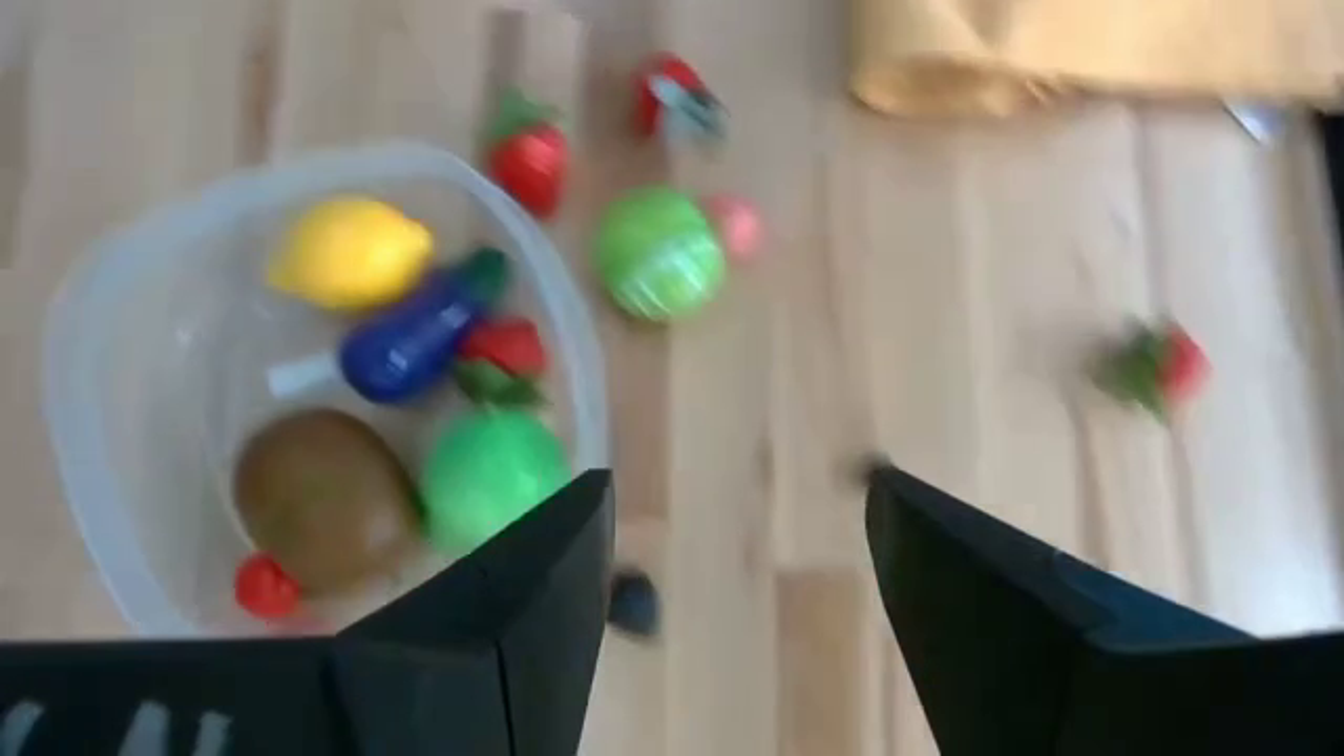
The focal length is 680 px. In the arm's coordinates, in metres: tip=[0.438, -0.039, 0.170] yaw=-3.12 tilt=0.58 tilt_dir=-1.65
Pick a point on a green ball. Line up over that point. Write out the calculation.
Green ball: at (656, 250)
Spot straight below the gripper: (682, 520)
Offset right in the image ~ -0.013 m
Offset up in the image ~ 0.097 m
Image right, in the arm's axes = (cos(yaw), sin(yaw)) = (cos(-3.12), sin(-3.12)) = (-1.000, -0.022)
Image up, in the arm's axes = (-sin(yaw), cos(yaw)) = (0.022, -1.000)
Move = offset right * image right + offset up * image up = -0.013 * (-1.000, -0.022) + 0.097 * (0.022, -1.000) = (0.015, -0.097) m
Target = tip + move = (0.438, -0.039) + (0.015, -0.097) = (0.453, -0.136) m
Length of the move = sqrt(0.015**2 + (-0.097)**2) = 0.098 m
Lined up already (within 0.02 m)? 0.098 >= 0.02, so no
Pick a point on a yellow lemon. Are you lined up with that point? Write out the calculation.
Yellow lemon: at (345, 250)
Spot straight below the gripper: (682, 520)
Offset right in the image ~ -0.124 m
Offset up in the image ~ 0.093 m
Image right, in the arm's axes = (cos(yaw), sin(yaw)) = (cos(-3.12), sin(-3.12)) = (-1.000, -0.022)
Image up, in the arm's axes = (-sin(yaw), cos(yaw)) = (0.022, -1.000)
Move = offset right * image right + offset up * image up = -0.124 * (-1.000, -0.022) + 0.093 * (0.022, -1.000) = (0.126, -0.090) m
Target = tip + move = (0.438, -0.039) + (0.126, -0.090) = (0.564, -0.129) m
Length of the move = sqrt(0.126**2 + (-0.090)**2) = 0.155 m
Lined up (within 0.02 m)? 0.155 >= 0.02, so no
